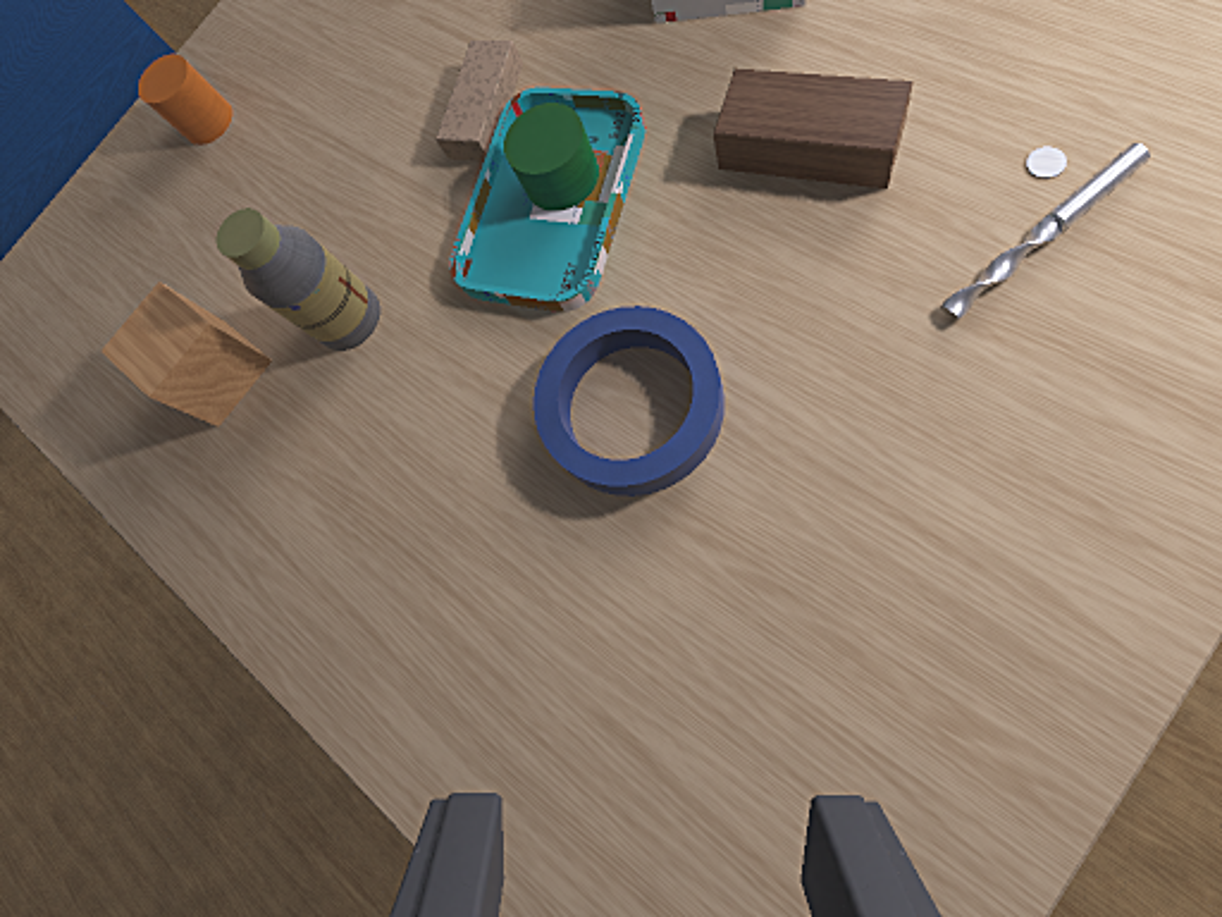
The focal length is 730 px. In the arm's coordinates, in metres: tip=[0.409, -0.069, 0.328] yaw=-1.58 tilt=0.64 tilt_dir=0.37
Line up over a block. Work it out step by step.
Block: at (812, 127)
Going straight down, the gripper lands at: (755, 724)
Gap right in the image ≈ 0.049 m
Gap up in the image ≈ 0.315 m
Image right, in the arm's axes = (cos(yaw), sin(yaw)) = (cos(-1.58), sin(-1.58)) = (-0.009, -1.000)
Image up, in the arm's axes = (-sin(yaw), cos(yaw)) = (1.000, -0.009)
Move = gap right × image right + gap up × image up = 0.049 × (-0.009, -1.000) + 0.315 × (1.000, -0.009) = (0.315, -0.052) m
Target = tip + move = (0.409, -0.069) + (0.315, -0.052) = (0.724, -0.121) m
Length of the move = √(0.315² + (-0.052)²) = 0.319 m
Lined up before the move (within 0.02 m)? 0.319 ≥ 0.02, so no
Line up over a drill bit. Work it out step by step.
Drill bit: at (1051, 225)
Going straight down, the gripper lands at: (755, 724)
Gap right in the image ≈ 0.166 m
Gap up in the image ≈ 0.251 m
Image right, in the arm's axes = (cos(yaw), sin(yaw)) = (cos(-1.58), sin(-1.58)) = (-0.009, -1.000)
Image up, in the arm's axes = (-sin(yaw), cos(yaw)) = (1.000, -0.009)
Move = gap right × image right + gap up × image up = 0.166 × (-0.009, -1.000) + 0.251 × (1.000, -0.009) = (0.250, -0.168) m
Target = tip + move = (0.409, -0.069) + (0.250, -0.168) = (0.659, -0.237) m
Length of the move = √(0.250² + (-0.168)²) = 0.301 m
Lined up before the move (within 0.02 m)? 0.301 ≥ 0.02, so no
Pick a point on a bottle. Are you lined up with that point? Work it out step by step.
Bottle: at (299, 280)
Going straight down, the gripper lands at: (755, 724)
Gap right in the image ≈ -0.239 m
Gap up in the image ≈ 0.237 m
Image right, in the arm's axes = (cos(yaw), sin(yaw)) = (cos(-1.58), sin(-1.58)) = (-0.009, -1.000)
Image up, in the arm's axes = (-sin(yaw), cos(yaw)) = (1.000, -0.009)
Move = gap right × image right + gap up × image up = -0.239 × (-0.009, -1.000) + 0.237 × (1.000, -0.009) = (0.239, 0.237) m
Target = tip + move = (0.409, -0.069) + (0.239, 0.237) = (0.648, 0.168) m
Length of the move = √(0.239² + 0.237²) = 0.337 m
Lined up (within 0.02 m)? 0.337 ≥ 0.02, so no
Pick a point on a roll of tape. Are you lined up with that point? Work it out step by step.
Roll of tape: at (607, 342)
Going straight down, the gripper lands at: (755, 724)
Gap right in the image ≈ -0.073 m
Gap up in the image ≈ 0.207 m
Image right, in the arm's axes = (cos(yaw), sin(yaw)) = (cos(-1.58), sin(-1.58)) = (-0.009, -1.000)
Image up, in the arm's axes = (-sin(yaw), cos(yaw)) = (1.000, -0.009)
Move = gap right × image right + gap up × image up = -0.073 × (-0.009, -1.000) + 0.207 × (1.000, -0.009) = (0.208, 0.071) m
Target = tip + move = (0.409, -0.069) + (0.208, 0.071) = (0.617, 0.002) m
Length of the move = √(0.208² + 0.071²) = 0.220 m
Lined up (within 0.02 m)? 0.220 ≥ 0.02, so no
